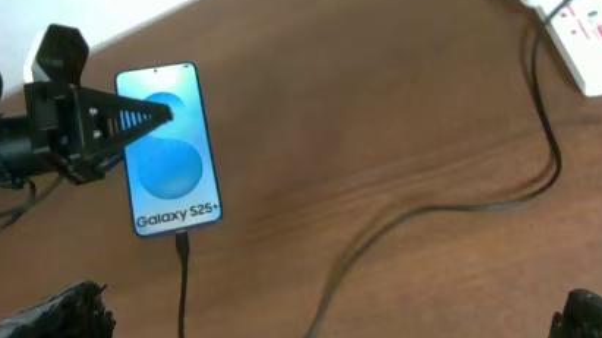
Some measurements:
Q1. How much space is there between your fingertips and the white plug block located at (601, 41)? I need it in cm.
A1. roughly 42.3 centimetres

